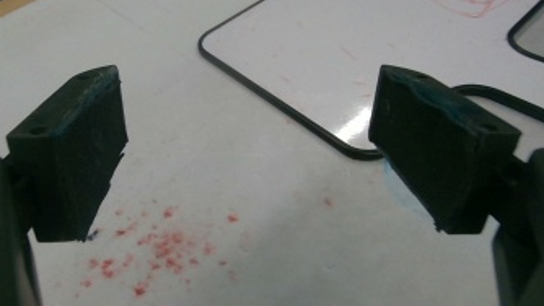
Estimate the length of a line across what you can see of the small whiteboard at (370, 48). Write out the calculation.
True size ≈ 18.9 cm
Endpoints: (230, 73), (524, 22)
Size in pixels = √((524 − 230)² + (73 − 22)²) = 298 px
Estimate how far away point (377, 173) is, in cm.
17.1
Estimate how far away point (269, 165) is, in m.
0.185
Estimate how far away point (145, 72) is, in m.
0.258
